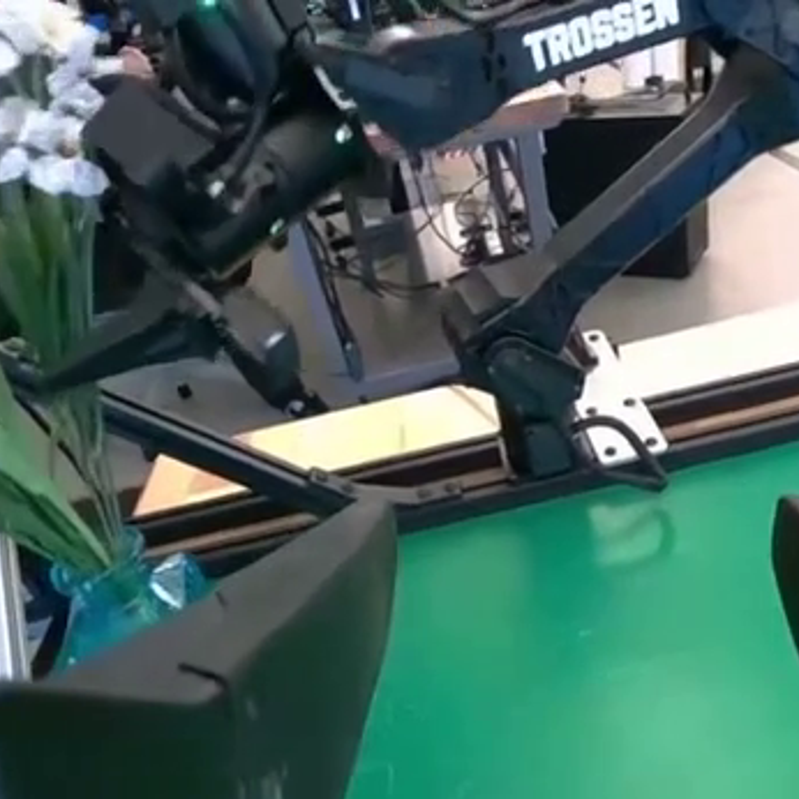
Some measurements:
Operator: Is the blue-tinted vase near [121, 606] beyond where the jaws end up after a 15 cm advance along their pointing direction?
Robot: Yes
Operator: Tell me which way, left or right, the TCP should go for the blue-tinted vase near [121, 606].
Robot: Left
